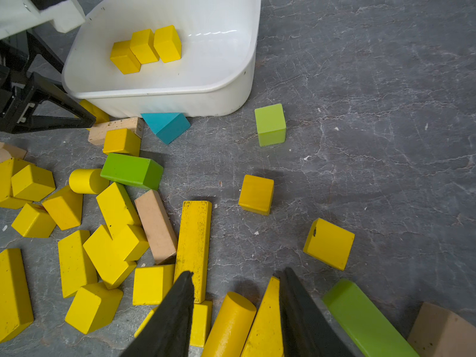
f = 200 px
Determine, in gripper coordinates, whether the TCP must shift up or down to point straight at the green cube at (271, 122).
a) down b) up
b)
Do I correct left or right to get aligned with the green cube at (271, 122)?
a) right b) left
a)
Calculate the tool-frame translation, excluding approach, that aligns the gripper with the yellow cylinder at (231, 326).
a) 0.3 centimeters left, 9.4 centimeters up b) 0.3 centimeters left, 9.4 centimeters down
b)
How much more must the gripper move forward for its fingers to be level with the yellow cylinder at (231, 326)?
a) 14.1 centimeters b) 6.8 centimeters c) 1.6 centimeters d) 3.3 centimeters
d)
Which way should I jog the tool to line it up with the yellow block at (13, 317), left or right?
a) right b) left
b)
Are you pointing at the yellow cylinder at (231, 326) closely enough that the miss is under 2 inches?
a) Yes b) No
b)
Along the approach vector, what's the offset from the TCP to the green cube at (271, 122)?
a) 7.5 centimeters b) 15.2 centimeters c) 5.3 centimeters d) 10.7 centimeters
b)
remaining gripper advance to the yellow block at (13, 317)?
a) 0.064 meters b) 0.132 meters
a)
